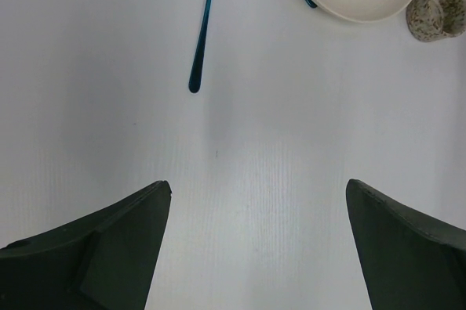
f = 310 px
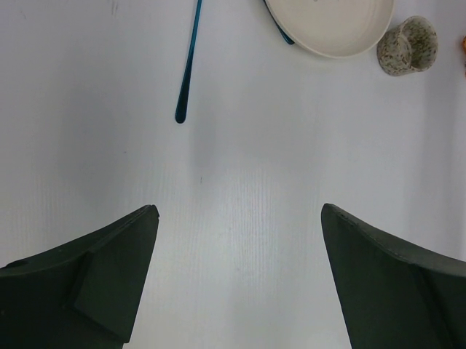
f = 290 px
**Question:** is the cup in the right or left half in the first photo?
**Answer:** right

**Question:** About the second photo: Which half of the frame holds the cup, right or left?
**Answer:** right

